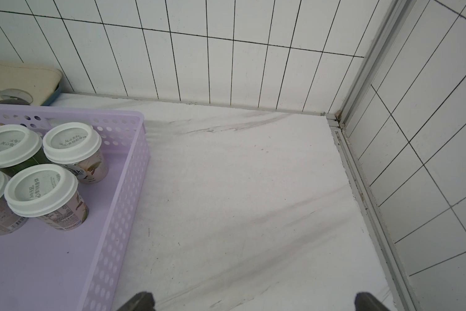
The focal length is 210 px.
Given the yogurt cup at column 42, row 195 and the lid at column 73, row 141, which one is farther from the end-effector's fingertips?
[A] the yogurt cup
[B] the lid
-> B
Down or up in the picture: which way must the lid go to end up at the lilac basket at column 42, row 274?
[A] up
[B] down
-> B
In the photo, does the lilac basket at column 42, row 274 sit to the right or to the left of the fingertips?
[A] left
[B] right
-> A
